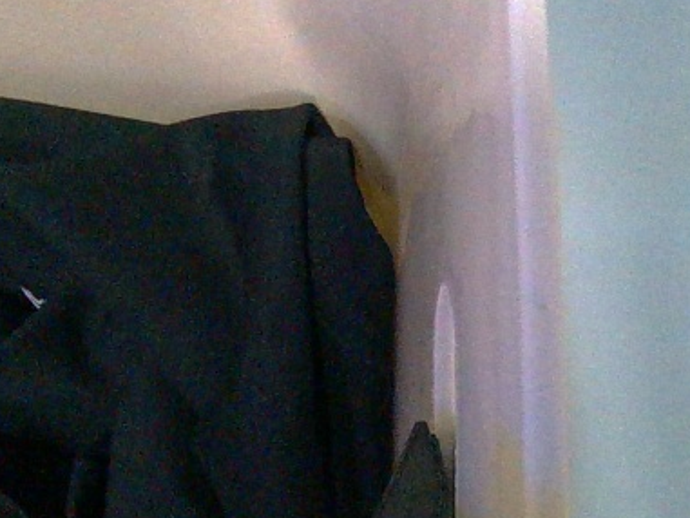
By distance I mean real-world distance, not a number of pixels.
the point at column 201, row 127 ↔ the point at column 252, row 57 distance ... 2.4cm
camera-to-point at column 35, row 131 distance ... 21.9cm
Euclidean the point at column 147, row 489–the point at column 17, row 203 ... 8.5cm
